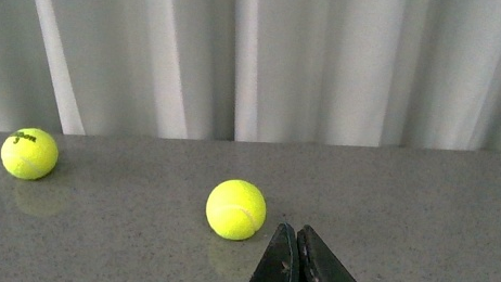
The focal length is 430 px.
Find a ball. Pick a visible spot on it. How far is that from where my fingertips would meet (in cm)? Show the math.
Where the fingertips would meet: at (283, 236), depth ≈ 10.0 cm
Ball: at (235, 205), depth ≈ 47.6 cm
Forward = object depth - fingertip depth = 47.6 - 10.0 = 37.6 cm
Right of the fingertips ≈ -2.3 cm
Down from the fingertips ≈ 5.0 cm
Distance = √(forward² + right² + down²) = √(37.6² + (-2.3)² + 5.0²) = 38.0 cm
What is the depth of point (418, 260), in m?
0.49
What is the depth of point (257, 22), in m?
0.59
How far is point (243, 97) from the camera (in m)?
0.68
